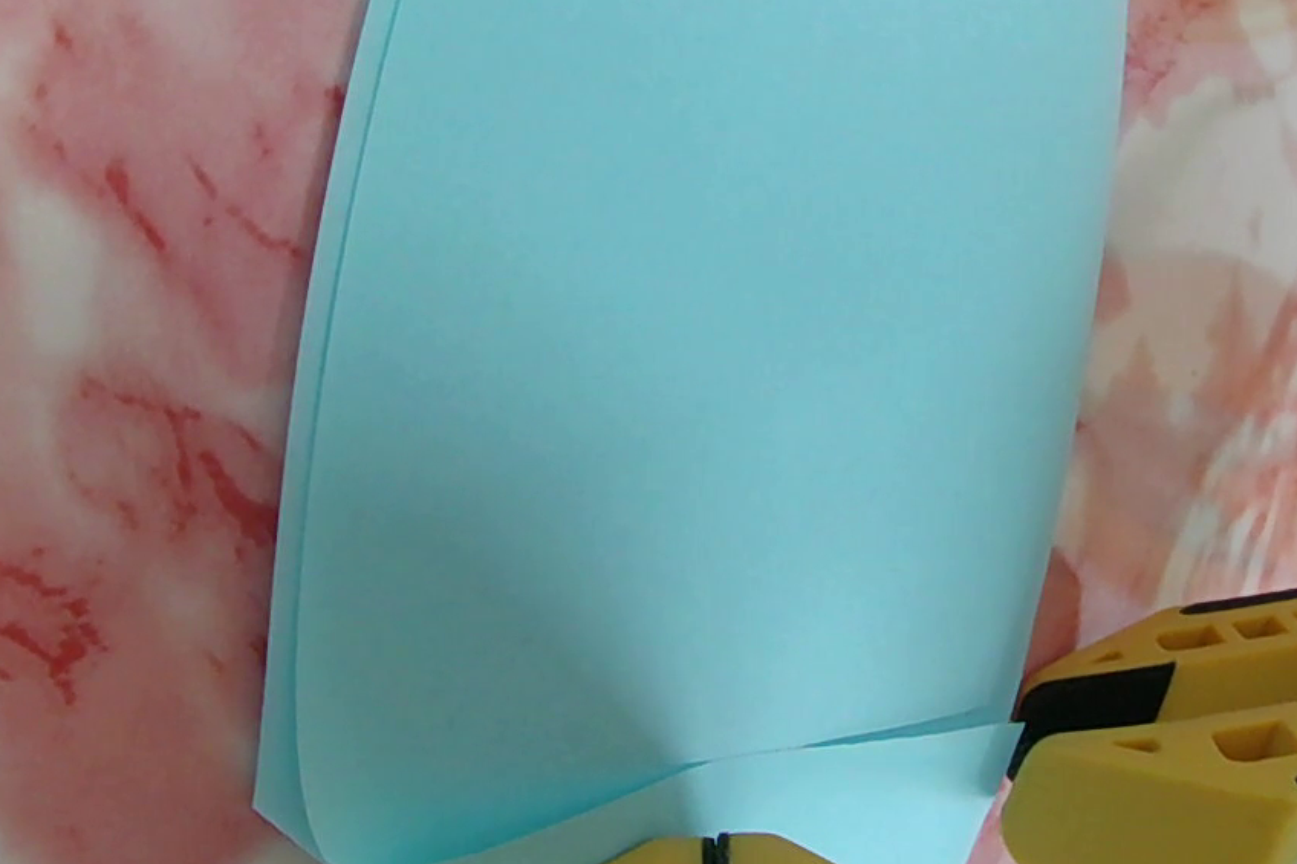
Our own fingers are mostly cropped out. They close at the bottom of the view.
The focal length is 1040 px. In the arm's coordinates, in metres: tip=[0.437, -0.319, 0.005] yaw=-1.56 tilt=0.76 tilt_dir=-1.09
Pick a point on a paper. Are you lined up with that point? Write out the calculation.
Paper: pixel (708, 271)
Spot straight below the gripper: (653, 846)
Error right in the picture ~ 0.004 m
Error up in the picture ~ 0.054 m
Picture right, in the arm's axes = (cos(yaw), sin(yaw)) = (cos(-1.56), sin(-1.56)) = (0.011, -1.000)
Picture up, in the arm's axes = (-sin(yaw), cos(yaw)) = (1.000, 0.011)
Move = error right * picture right + error up * picture up = 0.004 * (0.011, -1.000) + 0.054 * (1.000, 0.011) = (0.054, -0.003) m
Goal = tip + move = (0.437, -0.319) + (0.054, -0.003) = (0.491, -0.322) m
Length of the move = sqrt(0.054**2 + (-0.003)**2) = 0.054 m
Lined up (within 0.02 m)? 0.054 >= 0.02, so no
